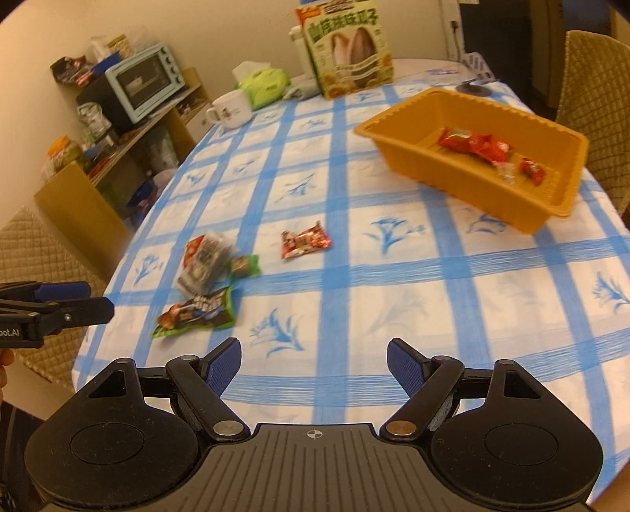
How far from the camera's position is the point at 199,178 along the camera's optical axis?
531mm

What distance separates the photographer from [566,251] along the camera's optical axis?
22.9 cm

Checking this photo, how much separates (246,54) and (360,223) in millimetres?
1307

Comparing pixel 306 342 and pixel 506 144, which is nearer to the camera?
pixel 306 342

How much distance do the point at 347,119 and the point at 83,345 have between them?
610mm

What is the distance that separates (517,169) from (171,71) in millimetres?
1501

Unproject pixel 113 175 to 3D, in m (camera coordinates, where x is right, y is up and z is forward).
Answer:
(-0.980, 0.475, 1.145)

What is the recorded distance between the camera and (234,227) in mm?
393

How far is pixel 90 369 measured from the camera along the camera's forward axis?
1.022 ft

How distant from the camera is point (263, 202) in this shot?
409mm

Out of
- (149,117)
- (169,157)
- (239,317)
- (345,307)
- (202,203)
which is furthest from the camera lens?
(169,157)

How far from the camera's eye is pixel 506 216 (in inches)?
10.37

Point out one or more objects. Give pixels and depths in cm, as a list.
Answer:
- orange tray [414, 157]: 30.5 cm

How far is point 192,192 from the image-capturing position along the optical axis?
1.655 feet

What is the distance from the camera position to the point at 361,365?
23.2 cm

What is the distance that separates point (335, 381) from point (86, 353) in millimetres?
377

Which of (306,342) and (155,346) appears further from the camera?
(155,346)

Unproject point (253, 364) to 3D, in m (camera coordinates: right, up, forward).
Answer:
(-0.055, -0.084, 0.259)
